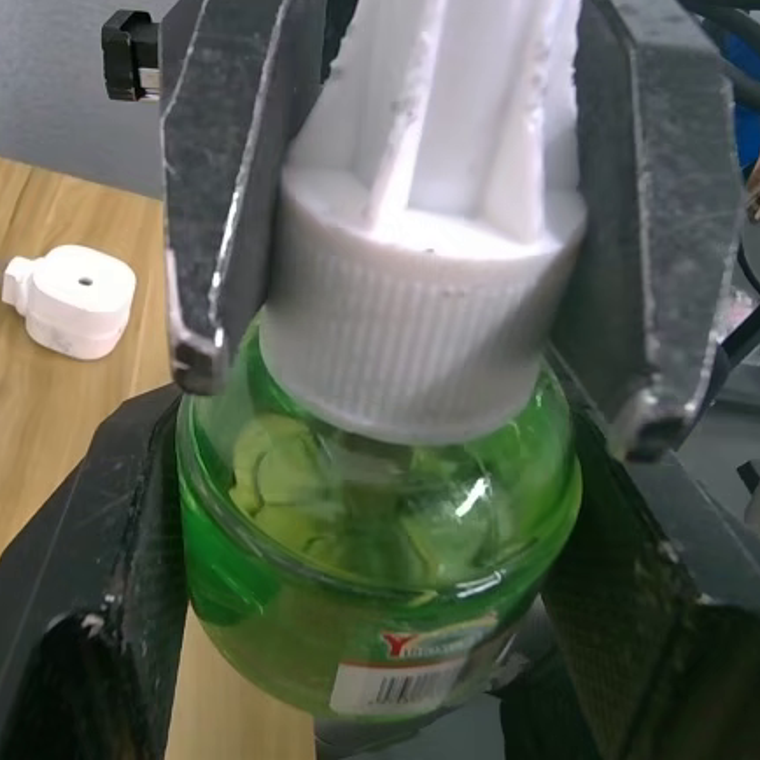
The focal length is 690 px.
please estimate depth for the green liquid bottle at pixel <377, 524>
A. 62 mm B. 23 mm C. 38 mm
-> A
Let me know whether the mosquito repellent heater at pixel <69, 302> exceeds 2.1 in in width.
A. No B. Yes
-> B
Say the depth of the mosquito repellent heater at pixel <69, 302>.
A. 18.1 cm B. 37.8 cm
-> B
